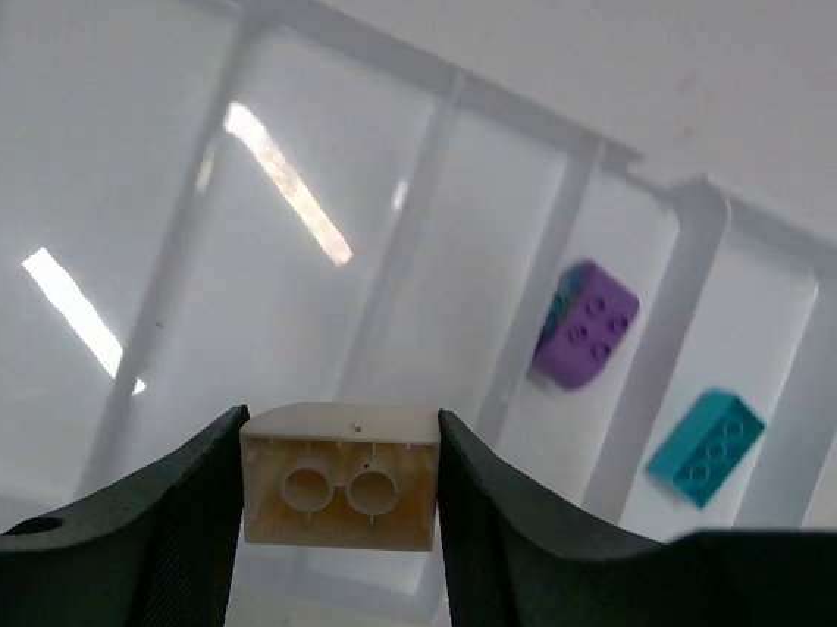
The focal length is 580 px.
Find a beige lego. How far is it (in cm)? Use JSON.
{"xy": [339, 475], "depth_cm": 12.8}
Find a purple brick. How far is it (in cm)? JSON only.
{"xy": [591, 331], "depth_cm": 28.7}
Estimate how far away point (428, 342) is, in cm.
31.2
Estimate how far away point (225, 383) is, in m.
0.29
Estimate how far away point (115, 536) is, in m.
0.07
